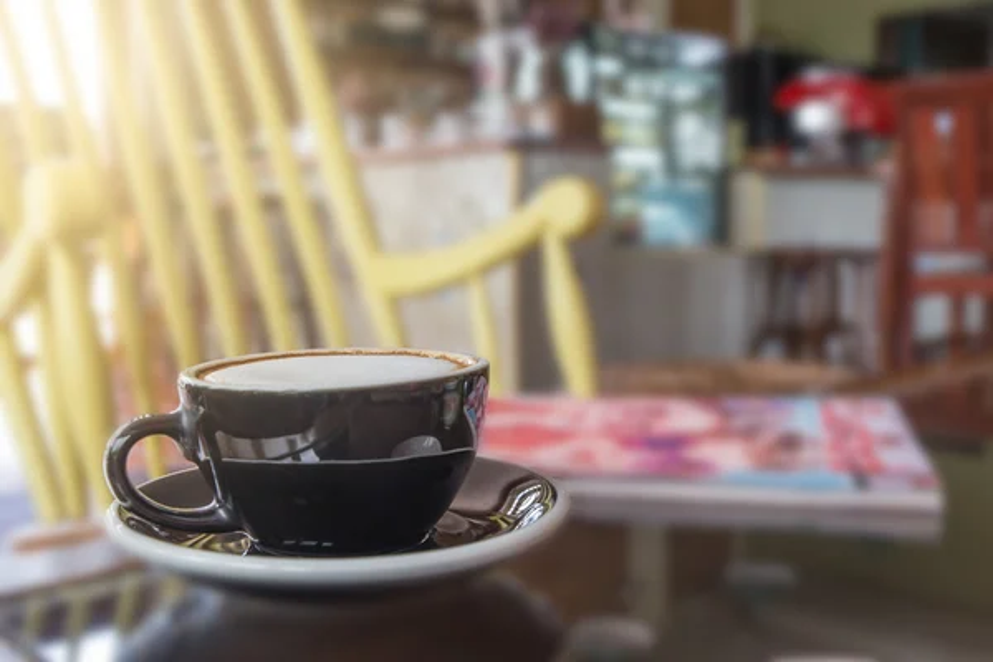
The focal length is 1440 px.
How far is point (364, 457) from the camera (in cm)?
46.4
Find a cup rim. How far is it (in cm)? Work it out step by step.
Pixel: (229, 361)
Endpoints: (179, 374), (487, 361)
Size in pixels = sqrt((487 - 179)^2 + (374 - 361)^2) = 308 px
Real size: about 10.1 cm
Distance = focal length * real size / size in pixels = 1440 * 10.1 / 308 = 47.2 cm
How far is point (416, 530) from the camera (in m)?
0.481
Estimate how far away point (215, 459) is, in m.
0.474
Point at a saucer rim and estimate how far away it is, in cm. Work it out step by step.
Pixel: (340, 566)
Endpoints: (121, 546), (565, 520)
Size in pixels = sqrt((565 - 121)^2 + (546 - 520)^2) = 445 px
Real size: about 14.2 cm
Distance = focal length * real size / size in pixels = 1440 * 14.2 / 445 = 46.0 cm
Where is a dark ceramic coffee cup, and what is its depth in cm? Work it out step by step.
Pixel: (320, 446)
Endpoints: (105, 469), (475, 429)
Size in pixels = sqrt((475 - 105)^2 + (469 - 429)^2) = 372 px
Real size: about 12.1 cm
Distance = focal length * real size / size in pixels = 1440 * 12.1 / 372 = 46.8 cm
